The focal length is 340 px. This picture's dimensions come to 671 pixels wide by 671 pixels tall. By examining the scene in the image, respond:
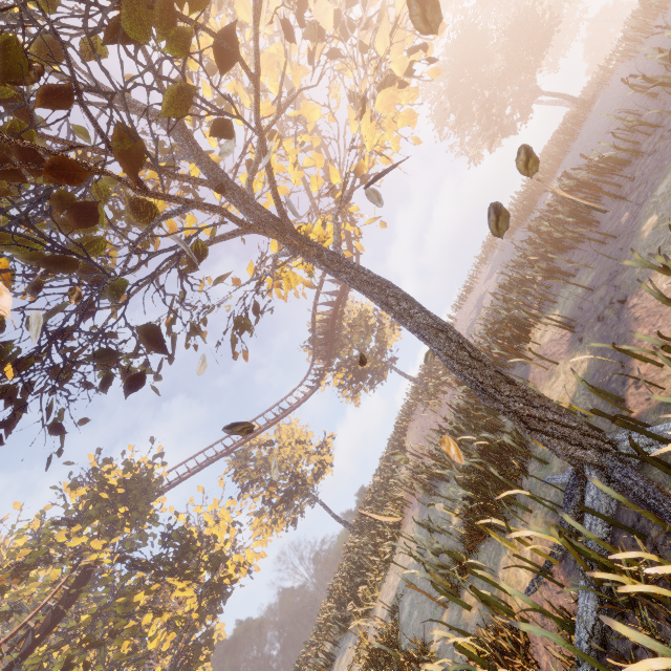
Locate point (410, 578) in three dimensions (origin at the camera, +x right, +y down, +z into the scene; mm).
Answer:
(2657, 8602, 11891)

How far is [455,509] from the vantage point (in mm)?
10641

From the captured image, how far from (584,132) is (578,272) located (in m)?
17.3

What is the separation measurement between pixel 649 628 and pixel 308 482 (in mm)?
28345

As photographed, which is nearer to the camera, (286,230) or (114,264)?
(286,230)

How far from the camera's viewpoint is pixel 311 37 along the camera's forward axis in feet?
19.5

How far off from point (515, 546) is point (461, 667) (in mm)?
2490

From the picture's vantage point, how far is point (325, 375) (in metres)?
27.9

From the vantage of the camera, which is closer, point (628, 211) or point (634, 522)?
point (634, 522)

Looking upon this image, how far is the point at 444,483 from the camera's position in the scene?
43.5 ft

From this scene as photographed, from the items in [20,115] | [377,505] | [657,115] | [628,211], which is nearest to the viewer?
[20,115]

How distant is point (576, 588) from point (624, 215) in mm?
8992

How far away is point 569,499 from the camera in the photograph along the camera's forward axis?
4.72 metres

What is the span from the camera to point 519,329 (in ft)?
38.3

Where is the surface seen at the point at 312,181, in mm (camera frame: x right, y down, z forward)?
(-554, -3773, 8242)

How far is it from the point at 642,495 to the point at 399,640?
9.59 m

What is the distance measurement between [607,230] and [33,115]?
12086 millimetres

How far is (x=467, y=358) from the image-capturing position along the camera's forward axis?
448cm

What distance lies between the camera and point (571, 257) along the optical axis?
1102 centimetres

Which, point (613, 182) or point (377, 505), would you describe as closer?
point (613, 182)

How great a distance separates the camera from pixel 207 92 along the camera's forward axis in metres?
9.06

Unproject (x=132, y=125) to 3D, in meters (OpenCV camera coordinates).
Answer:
(-1.86, -1.93, 3.08)

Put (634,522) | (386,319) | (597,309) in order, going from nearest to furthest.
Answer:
(634,522) < (597,309) < (386,319)
